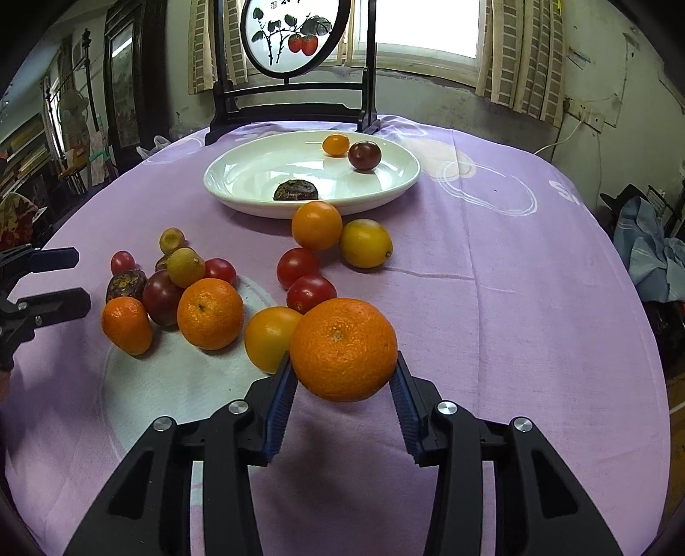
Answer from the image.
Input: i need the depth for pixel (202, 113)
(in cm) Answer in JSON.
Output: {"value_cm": 106.9}
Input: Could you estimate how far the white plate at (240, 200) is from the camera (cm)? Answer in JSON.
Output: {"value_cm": 20.2}
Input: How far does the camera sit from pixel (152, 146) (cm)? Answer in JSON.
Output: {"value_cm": 107.0}
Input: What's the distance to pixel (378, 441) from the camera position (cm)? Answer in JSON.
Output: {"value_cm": 11.9}
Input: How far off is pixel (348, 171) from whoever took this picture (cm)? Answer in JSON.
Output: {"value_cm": 31.2}
